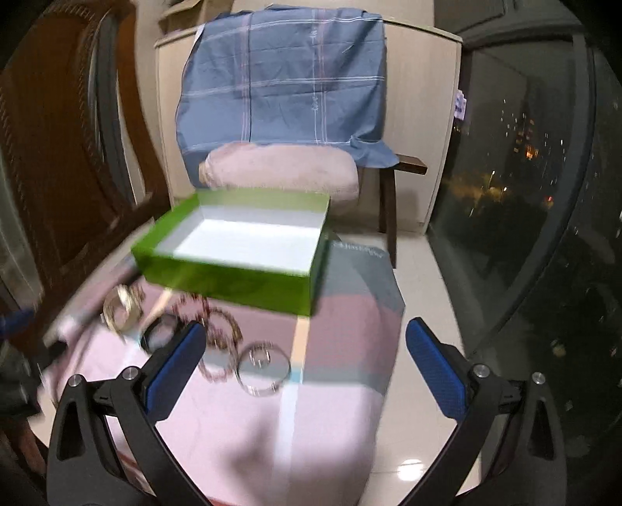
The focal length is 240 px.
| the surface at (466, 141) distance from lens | 82.3 cm |
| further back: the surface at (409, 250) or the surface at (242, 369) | The surface at (409, 250) |
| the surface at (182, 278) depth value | 29.3 cm |
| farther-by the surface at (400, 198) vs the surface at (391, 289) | 80.3 cm |
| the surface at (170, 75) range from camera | 87.6 cm |
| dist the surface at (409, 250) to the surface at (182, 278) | 109.9 cm |
